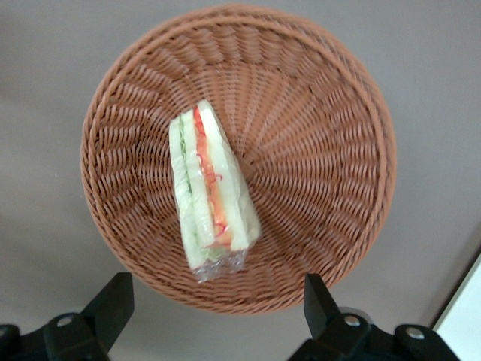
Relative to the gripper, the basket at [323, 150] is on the right.
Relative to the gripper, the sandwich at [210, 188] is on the left.
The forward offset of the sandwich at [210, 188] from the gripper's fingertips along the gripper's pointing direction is 7.3 cm.
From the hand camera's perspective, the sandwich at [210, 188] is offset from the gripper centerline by 3.8 cm up.
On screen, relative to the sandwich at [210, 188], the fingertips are lower.
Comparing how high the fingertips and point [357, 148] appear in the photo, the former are lower.
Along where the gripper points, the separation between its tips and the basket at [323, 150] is 14.8 cm.
